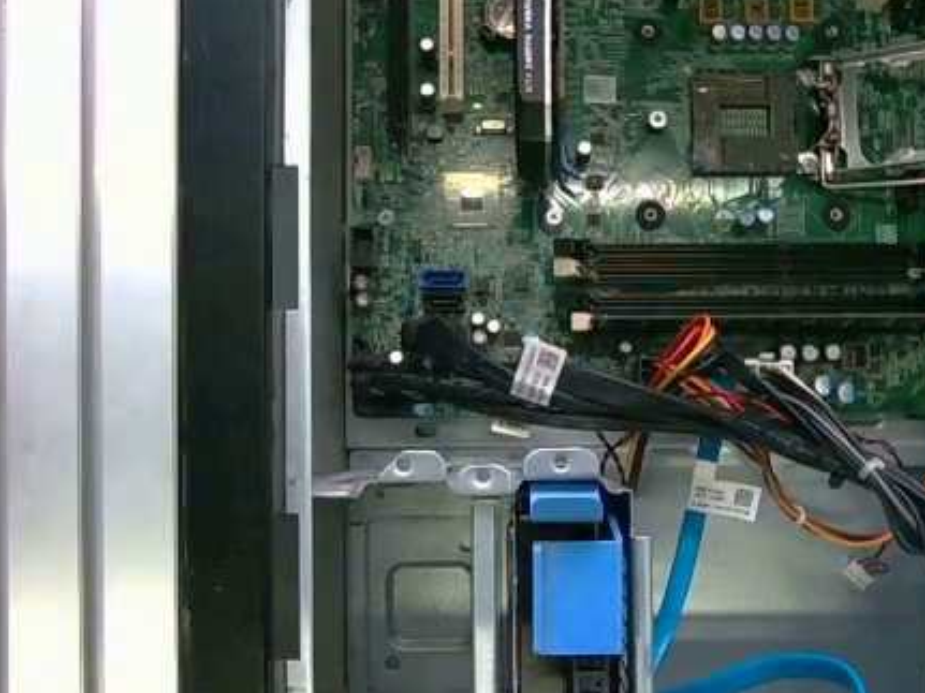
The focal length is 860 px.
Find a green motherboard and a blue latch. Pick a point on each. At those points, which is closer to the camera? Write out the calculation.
Green motherboard: at (621, 198), depth ≈ 34.0 cm
Blue latch: at (578, 573), depth ≈ 19.7 cm
Depths: 19.7 < 34.0
Closer: blue latch
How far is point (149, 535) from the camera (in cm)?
35.2
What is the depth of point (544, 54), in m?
0.27
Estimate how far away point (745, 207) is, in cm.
34.0
